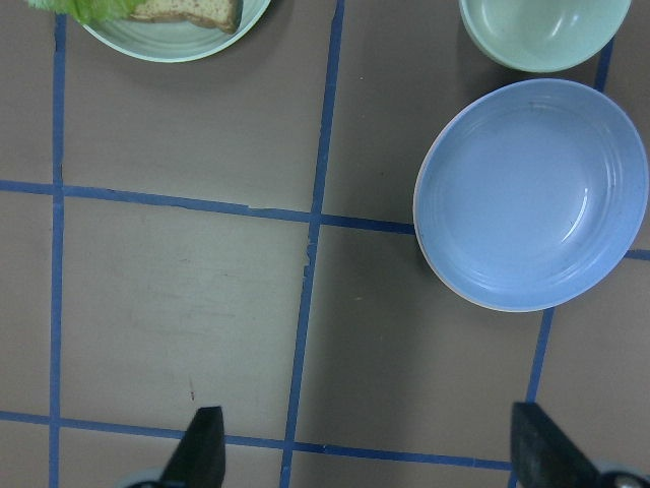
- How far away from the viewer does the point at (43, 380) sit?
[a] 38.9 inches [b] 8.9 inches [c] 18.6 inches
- [c]
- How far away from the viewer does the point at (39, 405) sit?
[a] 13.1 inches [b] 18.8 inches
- [b]
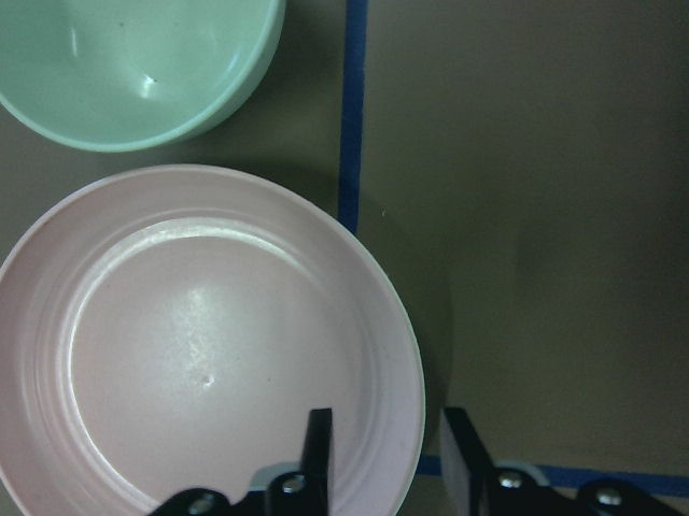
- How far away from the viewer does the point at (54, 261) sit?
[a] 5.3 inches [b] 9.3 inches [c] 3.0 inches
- [b]
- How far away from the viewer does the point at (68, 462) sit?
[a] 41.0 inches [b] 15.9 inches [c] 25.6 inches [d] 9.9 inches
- [d]
